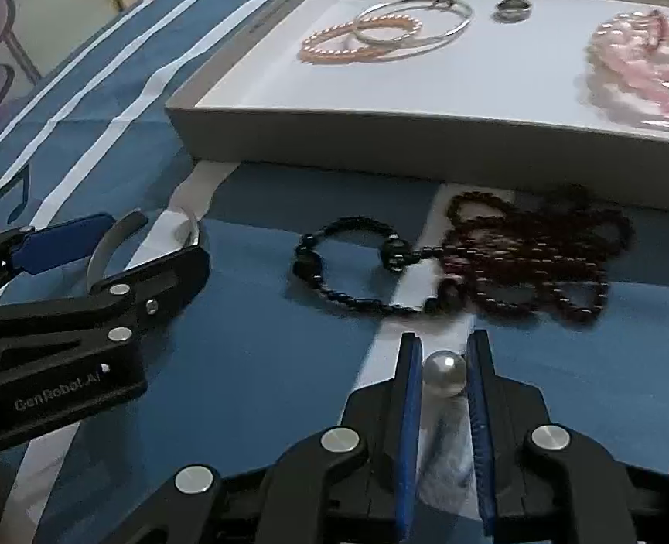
Question: Which of the surface at <141, 148> and the small pearl bead located at <443, 373> is the camera farther from?
Answer: the surface at <141, 148>

Question: When you look at this photo, can you tell me which of the two, the surface at <524, 285> or the surface at <325, 456>, is positioned farther away from the camera that took it?
Answer: the surface at <524, 285>

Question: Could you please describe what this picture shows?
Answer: A black robotic gripper is positioned around a small pearl-like bead on a cloth, with dark beaded jewellery and a shallow box of other jewellery nearby.

Question: Does the grey tray located at <523, 182> sit beyond the 20 cm mark from the camera?
Answer: no

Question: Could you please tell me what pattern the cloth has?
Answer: White stripes on blue

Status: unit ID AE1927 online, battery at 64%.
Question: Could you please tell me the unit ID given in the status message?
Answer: AE1927

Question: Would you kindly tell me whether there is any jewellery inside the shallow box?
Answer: Yes, there is jewellery inside the box.

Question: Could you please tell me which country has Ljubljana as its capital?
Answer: Slovenia

